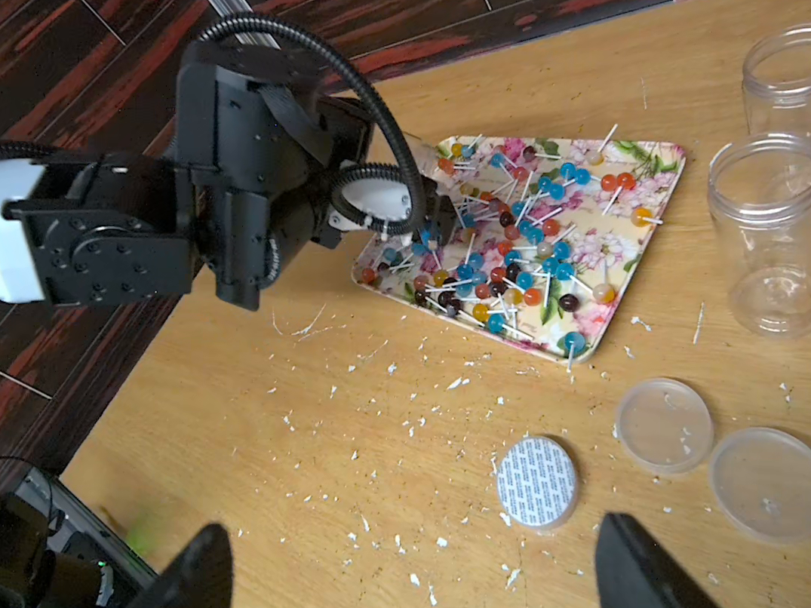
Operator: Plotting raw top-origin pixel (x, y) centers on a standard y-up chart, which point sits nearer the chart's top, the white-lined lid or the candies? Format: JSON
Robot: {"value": "the white-lined lid"}
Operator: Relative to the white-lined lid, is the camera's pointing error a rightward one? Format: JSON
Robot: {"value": "no"}
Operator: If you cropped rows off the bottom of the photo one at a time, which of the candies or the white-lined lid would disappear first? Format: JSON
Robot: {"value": "the white-lined lid"}
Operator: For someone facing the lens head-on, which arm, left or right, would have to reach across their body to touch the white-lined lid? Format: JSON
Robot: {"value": "right"}
